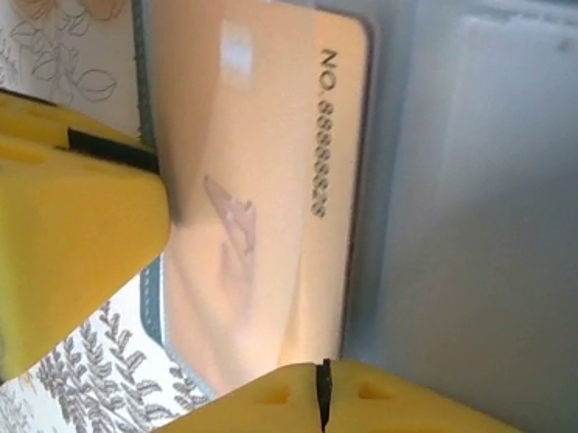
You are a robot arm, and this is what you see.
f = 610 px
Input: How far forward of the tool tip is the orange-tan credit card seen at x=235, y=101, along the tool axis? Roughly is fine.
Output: Estimated 2 cm.
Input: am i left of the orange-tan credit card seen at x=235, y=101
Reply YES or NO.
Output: NO.
